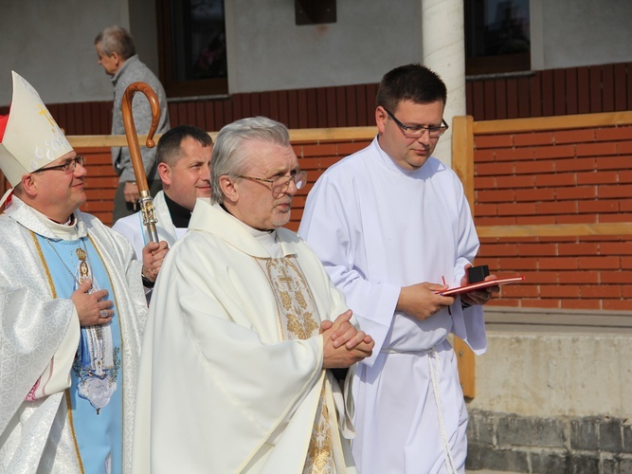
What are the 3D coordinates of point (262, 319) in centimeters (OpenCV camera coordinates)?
(-17, 27, 384)

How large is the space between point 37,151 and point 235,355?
1.47 metres

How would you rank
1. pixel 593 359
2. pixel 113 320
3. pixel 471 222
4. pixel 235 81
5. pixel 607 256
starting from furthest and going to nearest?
pixel 235 81 > pixel 607 256 > pixel 593 359 > pixel 471 222 > pixel 113 320

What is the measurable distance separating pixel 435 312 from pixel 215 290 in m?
1.51

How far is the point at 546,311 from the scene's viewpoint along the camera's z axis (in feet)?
28.6

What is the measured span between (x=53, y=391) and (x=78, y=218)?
785 mm

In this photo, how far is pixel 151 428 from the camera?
3849mm

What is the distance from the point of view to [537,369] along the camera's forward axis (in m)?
7.16

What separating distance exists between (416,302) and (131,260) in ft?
4.01

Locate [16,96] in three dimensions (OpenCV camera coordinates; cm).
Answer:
(-121, -57, 475)

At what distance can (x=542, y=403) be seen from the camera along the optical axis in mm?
7155

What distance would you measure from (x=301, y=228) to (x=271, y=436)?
162 centimetres

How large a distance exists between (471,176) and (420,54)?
113 inches

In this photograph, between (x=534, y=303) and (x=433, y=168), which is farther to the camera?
(x=534, y=303)

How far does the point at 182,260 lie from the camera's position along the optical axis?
381 cm

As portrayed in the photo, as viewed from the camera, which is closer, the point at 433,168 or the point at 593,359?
the point at 433,168

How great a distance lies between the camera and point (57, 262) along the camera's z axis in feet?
15.3

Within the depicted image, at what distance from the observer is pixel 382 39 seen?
998cm

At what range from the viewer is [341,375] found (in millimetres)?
4103

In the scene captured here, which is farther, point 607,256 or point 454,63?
point 607,256

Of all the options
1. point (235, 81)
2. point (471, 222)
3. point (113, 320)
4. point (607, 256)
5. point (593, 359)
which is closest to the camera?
point (113, 320)

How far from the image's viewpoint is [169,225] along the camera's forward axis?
5663 mm

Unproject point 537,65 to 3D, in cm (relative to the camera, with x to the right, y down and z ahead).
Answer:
(177, -136, 947)
